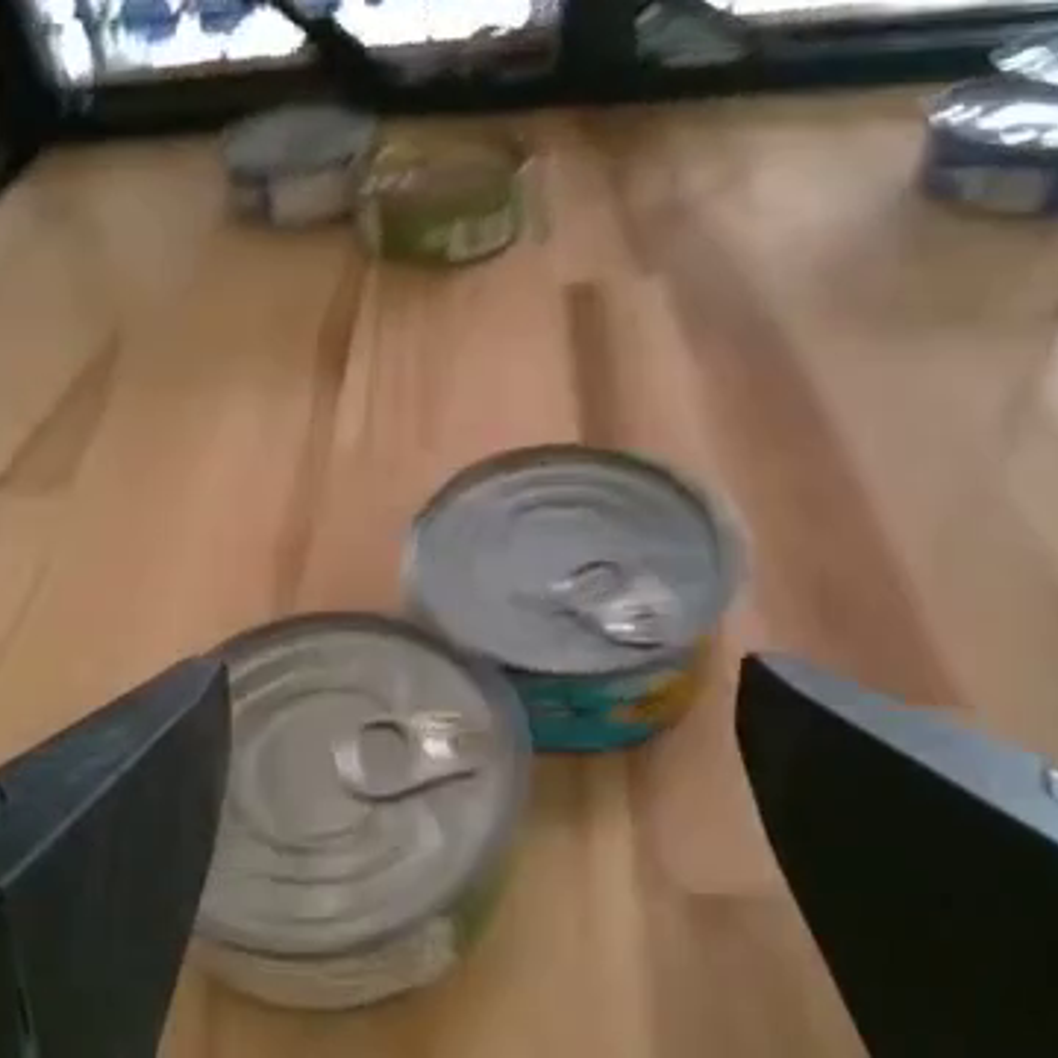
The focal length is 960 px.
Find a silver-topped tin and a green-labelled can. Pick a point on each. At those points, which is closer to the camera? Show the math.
Silver-topped tin: pixel (301, 148), depth ≈ 48.3 cm
Green-labelled can: pixel (442, 186), depth ≈ 43.0 cm
Depths: 43.0 < 48.3
Closer to the camera: green-labelled can
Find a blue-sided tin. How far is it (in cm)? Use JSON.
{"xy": [1030, 148], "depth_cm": 40.9}
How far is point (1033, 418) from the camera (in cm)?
32.1
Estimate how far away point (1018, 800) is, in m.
0.071
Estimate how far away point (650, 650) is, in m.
0.221
